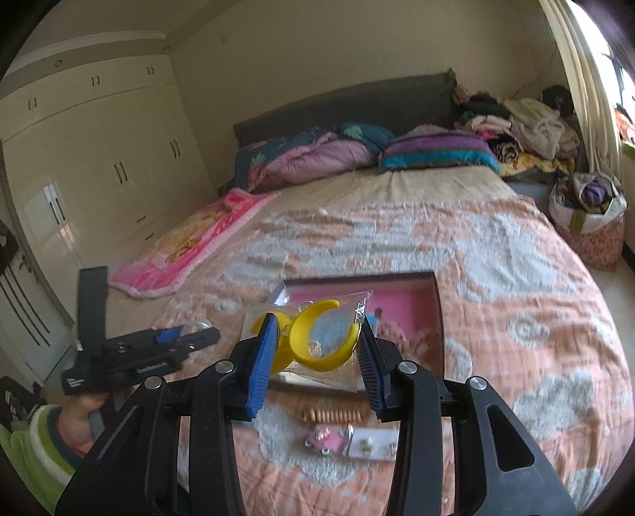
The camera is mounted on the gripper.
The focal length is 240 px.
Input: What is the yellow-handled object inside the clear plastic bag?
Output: It looks like a pair of scissors with yellow handles.
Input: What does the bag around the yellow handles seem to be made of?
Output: Clear plastic
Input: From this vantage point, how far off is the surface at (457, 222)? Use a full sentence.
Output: The range from the camera to the surface at (457, 222) is 22.6 inches.
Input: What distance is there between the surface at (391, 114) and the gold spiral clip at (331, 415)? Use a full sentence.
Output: The vector from the surface at (391, 114) to the gold spiral clip at (331, 415) has a length of 80.6 inches.
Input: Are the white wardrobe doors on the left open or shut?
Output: The white wardrobe doors are shut.
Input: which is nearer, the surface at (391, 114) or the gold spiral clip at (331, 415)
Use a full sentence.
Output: When the surface at (391, 114) and the gold spiral clip at (331, 415) are compared by distance to the camera, the closer is the gold spiral clip at (331, 415).
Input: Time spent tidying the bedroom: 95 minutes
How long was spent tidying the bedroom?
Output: Tidying the bedroom took 95 minutes.
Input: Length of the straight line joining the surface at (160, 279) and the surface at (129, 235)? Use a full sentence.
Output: From the surface at (160, 279) to the surface at (129, 235) it is 66.0 inches.
